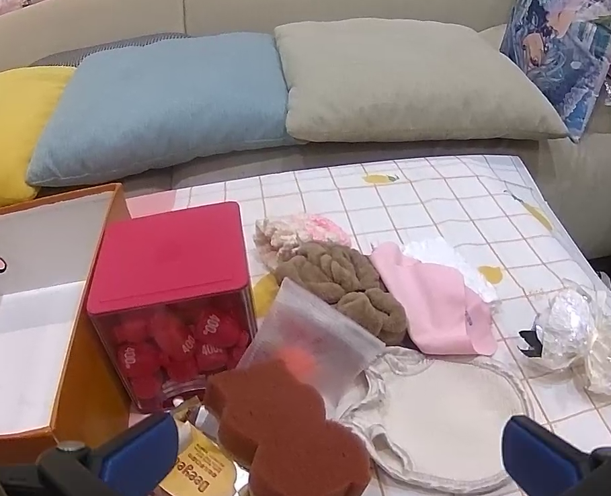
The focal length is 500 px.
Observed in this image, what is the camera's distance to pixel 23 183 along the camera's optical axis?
695 mm

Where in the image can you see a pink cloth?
[431, 304]

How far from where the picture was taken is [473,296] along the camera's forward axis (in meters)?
0.440

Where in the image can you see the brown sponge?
(290,445)

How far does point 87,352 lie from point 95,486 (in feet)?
0.938

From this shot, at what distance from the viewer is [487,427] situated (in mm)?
354

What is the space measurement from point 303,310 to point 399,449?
0.413ft

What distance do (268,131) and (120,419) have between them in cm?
48.8

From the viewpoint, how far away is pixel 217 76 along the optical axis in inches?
30.83

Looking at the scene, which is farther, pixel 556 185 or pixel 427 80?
pixel 556 185

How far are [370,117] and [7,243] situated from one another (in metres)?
0.510

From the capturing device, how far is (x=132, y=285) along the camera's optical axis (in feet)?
1.147

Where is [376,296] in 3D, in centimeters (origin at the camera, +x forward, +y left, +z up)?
(41.9, -6.0, -4.0)

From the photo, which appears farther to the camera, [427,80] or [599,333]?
[427,80]

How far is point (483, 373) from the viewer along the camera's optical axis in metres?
0.392

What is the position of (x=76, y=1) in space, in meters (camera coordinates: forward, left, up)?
(1.205, 0.656, 0.710)

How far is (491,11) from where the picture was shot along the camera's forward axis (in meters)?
1.313

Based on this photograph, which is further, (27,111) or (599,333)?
(27,111)

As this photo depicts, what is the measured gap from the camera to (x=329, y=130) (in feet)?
2.346
